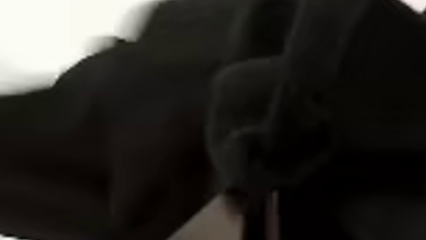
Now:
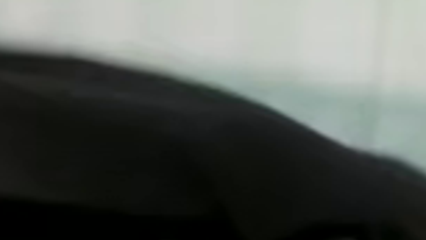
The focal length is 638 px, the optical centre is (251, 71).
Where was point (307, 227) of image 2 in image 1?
on the gripper
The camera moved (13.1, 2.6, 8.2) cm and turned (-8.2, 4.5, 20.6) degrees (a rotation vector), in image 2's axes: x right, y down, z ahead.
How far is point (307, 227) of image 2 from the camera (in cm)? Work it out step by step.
In image 1: it moves with the camera, so can't triangulate
Depth by eye ≈ 15.4 cm
